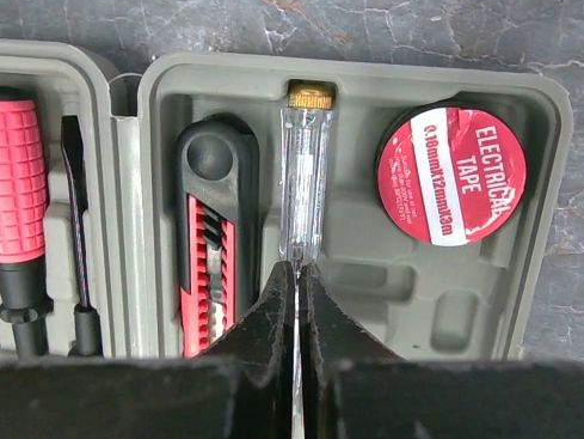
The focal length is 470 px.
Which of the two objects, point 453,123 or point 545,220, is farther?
point 545,220

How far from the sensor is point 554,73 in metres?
0.142

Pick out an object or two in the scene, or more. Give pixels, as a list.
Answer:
- clear tester (303, 182)

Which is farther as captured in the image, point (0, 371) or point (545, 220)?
point (545, 220)

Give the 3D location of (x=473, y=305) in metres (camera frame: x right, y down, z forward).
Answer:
(0.063, 0.030, 0.161)

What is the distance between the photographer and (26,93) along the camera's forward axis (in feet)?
0.497

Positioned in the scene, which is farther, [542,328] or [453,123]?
[542,328]

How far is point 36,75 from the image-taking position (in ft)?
0.498

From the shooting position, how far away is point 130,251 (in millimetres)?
153

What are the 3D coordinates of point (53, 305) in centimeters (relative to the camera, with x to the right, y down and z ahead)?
(-8.5, 3.1, 16.8)

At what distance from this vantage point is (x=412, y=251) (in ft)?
0.522

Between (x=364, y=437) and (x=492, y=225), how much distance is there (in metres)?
0.118

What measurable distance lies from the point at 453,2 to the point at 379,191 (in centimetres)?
6.2

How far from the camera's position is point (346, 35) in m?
0.146

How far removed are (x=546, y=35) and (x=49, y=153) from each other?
0.163 meters

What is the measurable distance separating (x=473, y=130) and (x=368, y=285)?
0.212 feet

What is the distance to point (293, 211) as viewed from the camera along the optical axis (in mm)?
147

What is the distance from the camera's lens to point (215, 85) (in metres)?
0.136
